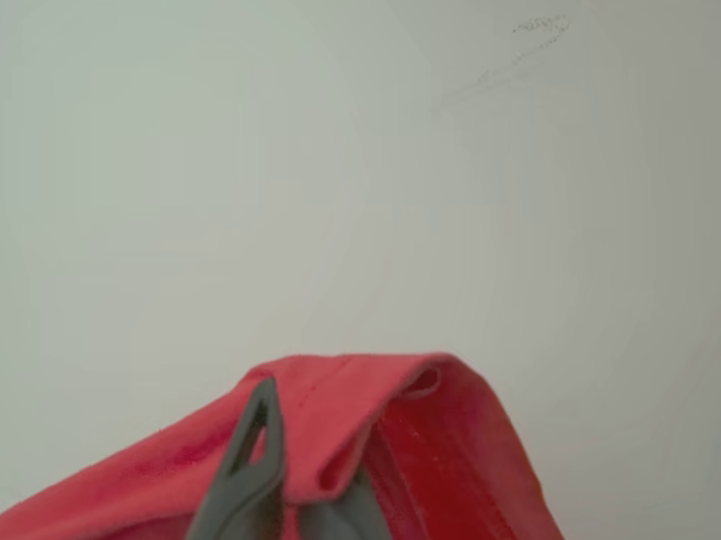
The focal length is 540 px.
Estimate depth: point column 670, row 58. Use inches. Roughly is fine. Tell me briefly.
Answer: From the viewpoint of this photo, point column 670, row 58 is 11 inches away.
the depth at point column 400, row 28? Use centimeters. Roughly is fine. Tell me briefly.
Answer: The depth of point column 400, row 28 is 32 centimeters.
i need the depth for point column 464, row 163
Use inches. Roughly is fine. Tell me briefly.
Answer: The camera is separated from point column 464, row 163 by 12 inches.
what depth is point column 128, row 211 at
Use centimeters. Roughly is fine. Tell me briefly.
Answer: The camera is separated from point column 128, row 211 by 39 centimeters.
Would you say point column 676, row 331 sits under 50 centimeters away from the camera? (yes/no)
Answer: yes
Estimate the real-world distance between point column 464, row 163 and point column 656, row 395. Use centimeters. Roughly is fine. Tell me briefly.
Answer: Measured in 3D, the distance from point column 464, row 163 to point column 656, row 395 is 16 centimeters.
